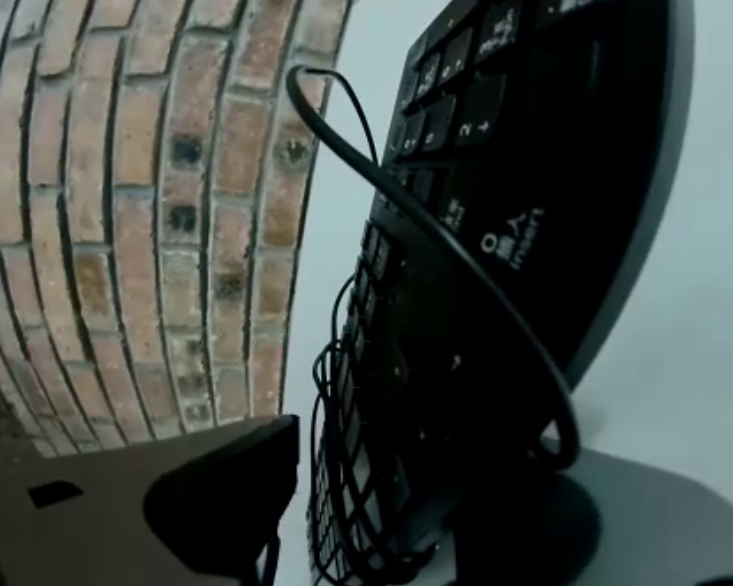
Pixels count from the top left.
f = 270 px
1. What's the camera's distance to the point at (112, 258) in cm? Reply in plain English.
The camera depth at the point at (112, 258) is 29.5 cm.
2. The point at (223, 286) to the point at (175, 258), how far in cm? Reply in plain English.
The distance from the point at (223, 286) to the point at (175, 258) is 8.3 cm.
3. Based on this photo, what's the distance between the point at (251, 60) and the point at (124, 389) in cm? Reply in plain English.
The distance separating the point at (251, 60) and the point at (124, 389) is roughly 57.1 cm.
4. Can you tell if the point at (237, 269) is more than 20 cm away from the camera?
yes
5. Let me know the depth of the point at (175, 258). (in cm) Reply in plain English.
From the viewpoint of this photo, the point at (175, 258) is 33.8 cm away.
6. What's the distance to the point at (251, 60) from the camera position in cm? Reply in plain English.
From the lens, the point at (251, 60) is about 26.7 cm away.
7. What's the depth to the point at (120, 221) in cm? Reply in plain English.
The image puts the point at (120, 221) at a depth of 28.3 cm.
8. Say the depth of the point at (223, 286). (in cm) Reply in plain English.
The camera sees the point at (223, 286) at a depth of 38.7 cm.
